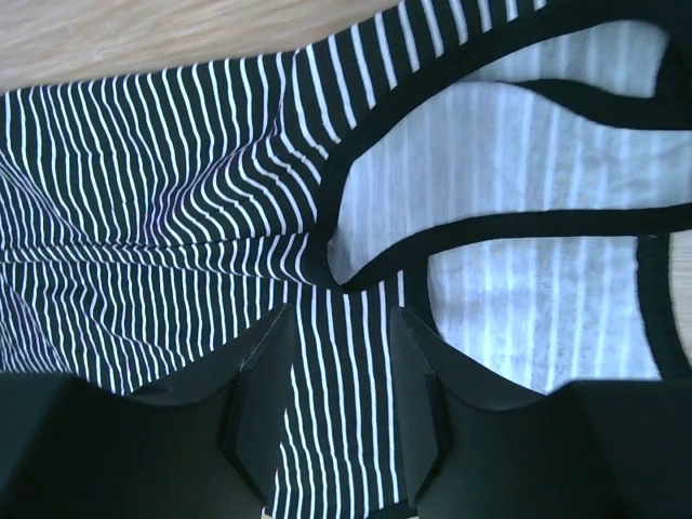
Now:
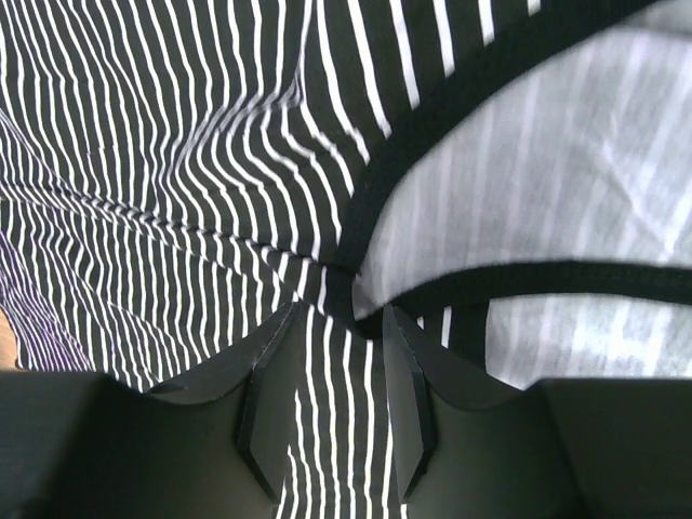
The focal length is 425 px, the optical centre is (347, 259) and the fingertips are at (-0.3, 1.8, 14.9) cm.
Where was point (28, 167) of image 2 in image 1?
[50, 229]
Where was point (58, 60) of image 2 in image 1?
[88, 140]
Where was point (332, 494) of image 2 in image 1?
[332, 475]
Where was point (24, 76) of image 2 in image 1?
[56, 155]
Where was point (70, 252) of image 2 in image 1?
[85, 299]
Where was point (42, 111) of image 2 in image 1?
[71, 181]
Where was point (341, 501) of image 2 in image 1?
[340, 479]
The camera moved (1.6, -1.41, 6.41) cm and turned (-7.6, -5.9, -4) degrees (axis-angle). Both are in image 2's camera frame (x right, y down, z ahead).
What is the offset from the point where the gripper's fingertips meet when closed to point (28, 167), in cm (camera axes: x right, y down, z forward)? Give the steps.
Same point in image 1: (50, 229)
Lens distortion: small
With the camera's turn undone = (50, 229) rotated by (7.6, 5.9, 4) degrees = (110, 157)
Parallax in x = 110 − 28 = 82 px
Pixels from centre = 110 − 347 = -237 px
Depth = (focal length × move right − pixels from centre × move ahead) / parallax = (425 × 1.6 − (-237) × 6.41) / 82 = (680 − (-1519.17)) / 82 = 2199.17 / 82 = 26.8 cm
Right of the camera ≈ -20.4 cm
Down from the camera ≈ -5.9 cm
Offset = (right, down, depth) − fingertips = (-20.4, -5.9, 26.8) − (-0.3, 1.8, 14.9) = (-20.1, -7.7, 11.9) cm
Would the fingertips close on that exact spot? no
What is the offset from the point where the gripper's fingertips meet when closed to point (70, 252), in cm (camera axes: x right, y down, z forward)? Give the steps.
Same point in image 1: (85, 299)
Lens distortion: small
With the camera's turn undone = (85, 299) rotated by (7.6, 5.9, 4) degrees = (142, 226)
Parallax in x = 142 − 70 = 72 px
Pixels from centre = 142 − 347 = -205 px
Depth = (focal length × move right − pixels from centre × move ahead) / parallax = (425 × 1.6 − (-205) × 6.41) / 72 = (680 − (-1314.05)) / 72 = 1994.05 / 72 = 27.7 cm
Right of the camera ≈ -18.3 cm
Down from the camera ≈ -0.4 cm
Offset = (right, down, depth) − fingertips = (-18.3, -0.4, 27.7) − (-0.3, 1.8, 14.9) = (-18.0, -2.2, 12.8) cm
Would the fingertips close on that exact spot? no
